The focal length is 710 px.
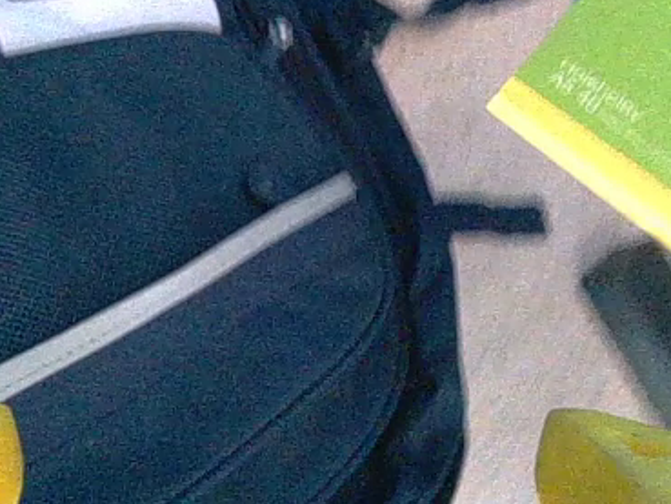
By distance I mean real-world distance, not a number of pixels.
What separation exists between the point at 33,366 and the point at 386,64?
0.931ft

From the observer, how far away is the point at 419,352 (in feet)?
0.967

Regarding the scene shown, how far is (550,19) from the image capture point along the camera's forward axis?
1.739 ft

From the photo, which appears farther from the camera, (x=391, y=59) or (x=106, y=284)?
(x=391, y=59)

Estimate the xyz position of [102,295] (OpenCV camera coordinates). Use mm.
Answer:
(-75, 14, 223)

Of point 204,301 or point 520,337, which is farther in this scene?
point 520,337

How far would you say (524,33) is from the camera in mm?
506

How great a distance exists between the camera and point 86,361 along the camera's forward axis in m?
0.210

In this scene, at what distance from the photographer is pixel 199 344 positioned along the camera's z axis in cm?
23.2

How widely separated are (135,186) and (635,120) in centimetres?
16.1

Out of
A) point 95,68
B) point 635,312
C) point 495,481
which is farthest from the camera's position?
point 635,312

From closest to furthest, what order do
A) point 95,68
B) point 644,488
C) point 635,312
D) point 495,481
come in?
point 644,488 → point 95,68 → point 495,481 → point 635,312

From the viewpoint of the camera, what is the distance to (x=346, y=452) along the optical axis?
0.267 m

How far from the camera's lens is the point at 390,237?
29.9 centimetres

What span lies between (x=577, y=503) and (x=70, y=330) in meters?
0.163

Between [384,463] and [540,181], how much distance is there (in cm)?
25.1

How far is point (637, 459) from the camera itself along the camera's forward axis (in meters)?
0.080

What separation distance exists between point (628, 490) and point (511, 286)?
35.0cm

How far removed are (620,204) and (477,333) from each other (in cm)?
19.1

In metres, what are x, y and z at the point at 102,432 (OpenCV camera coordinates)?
(-0.069, 0.053, 0.209)

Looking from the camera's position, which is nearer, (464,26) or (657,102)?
(657,102)

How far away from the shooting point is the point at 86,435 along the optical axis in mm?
206

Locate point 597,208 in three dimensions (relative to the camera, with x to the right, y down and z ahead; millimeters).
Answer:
(173, -30, 488)
